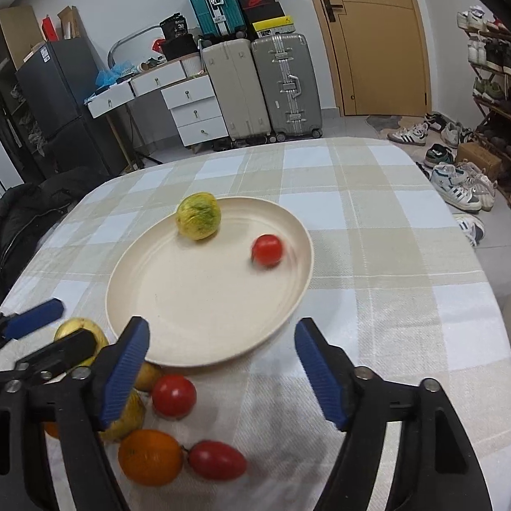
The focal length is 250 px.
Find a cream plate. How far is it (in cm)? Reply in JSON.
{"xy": [202, 299], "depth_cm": 22.5}
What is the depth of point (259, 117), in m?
1.484
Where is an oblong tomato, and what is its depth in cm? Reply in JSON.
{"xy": [216, 460], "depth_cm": 10.9}
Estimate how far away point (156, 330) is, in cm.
21.4
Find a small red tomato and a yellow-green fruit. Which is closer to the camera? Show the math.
Small red tomato: pixel (267, 249), depth ≈ 21.6 cm
Yellow-green fruit: pixel (199, 216), depth ≈ 25.4 cm
Compare the depths: 21.6 < 25.4
Answer: small red tomato
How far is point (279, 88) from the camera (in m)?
1.289
